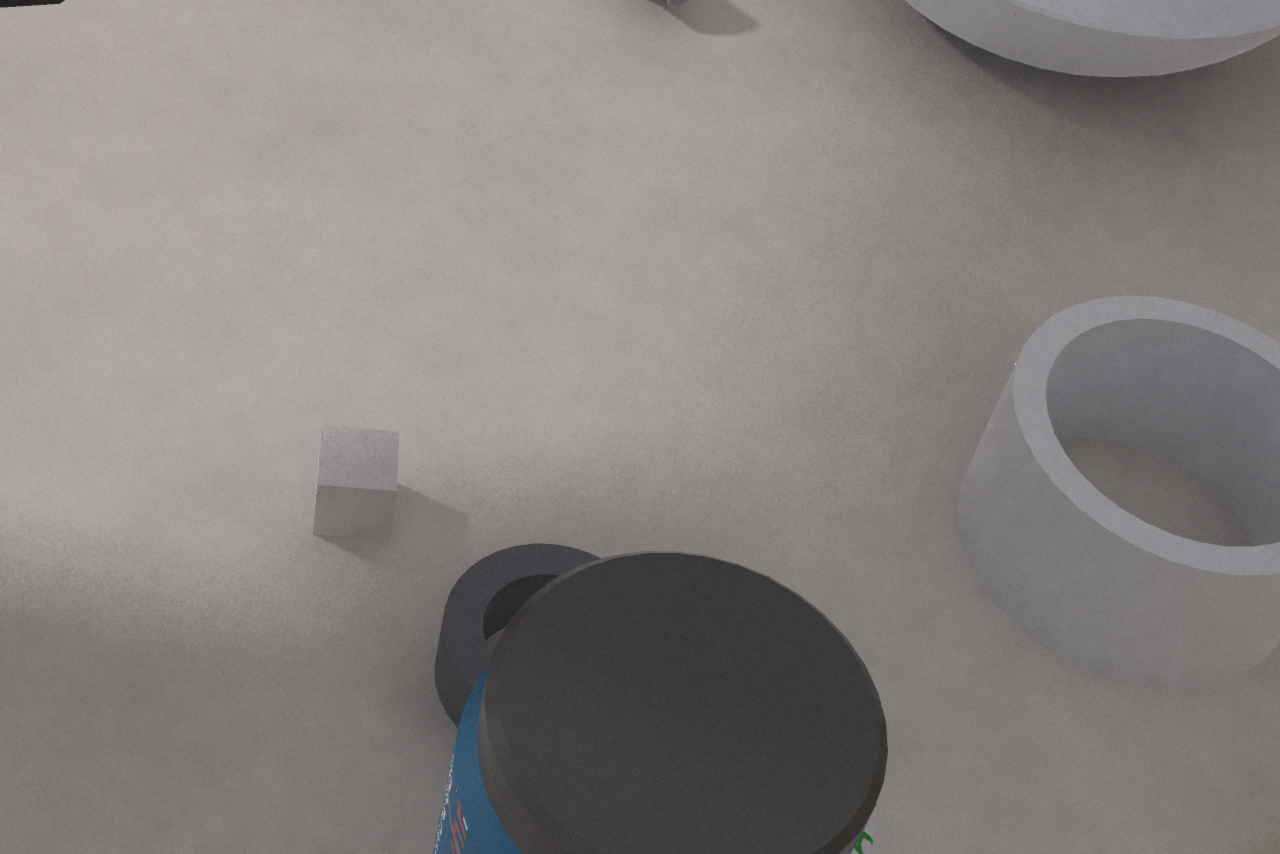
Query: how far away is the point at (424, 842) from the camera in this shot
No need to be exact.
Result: 45 cm
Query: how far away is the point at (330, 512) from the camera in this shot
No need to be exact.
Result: 50 cm
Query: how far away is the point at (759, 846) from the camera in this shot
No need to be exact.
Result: 32 cm
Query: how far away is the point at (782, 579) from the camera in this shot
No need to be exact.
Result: 52 cm
